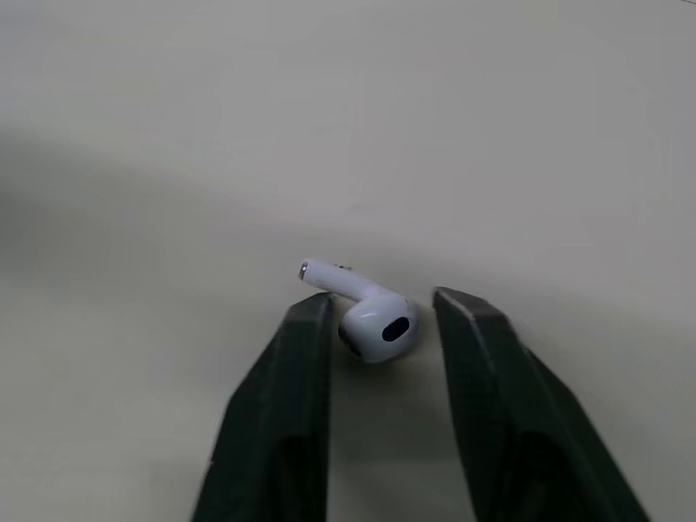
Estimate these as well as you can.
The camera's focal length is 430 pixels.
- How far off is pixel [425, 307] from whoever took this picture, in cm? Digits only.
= 10.3
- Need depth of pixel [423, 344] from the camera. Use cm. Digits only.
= 10.0
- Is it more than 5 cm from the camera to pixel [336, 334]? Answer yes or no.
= Yes
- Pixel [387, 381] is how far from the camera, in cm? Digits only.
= 9.7
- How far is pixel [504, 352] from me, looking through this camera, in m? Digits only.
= 0.068
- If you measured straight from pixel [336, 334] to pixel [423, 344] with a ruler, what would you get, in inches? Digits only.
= 0.8
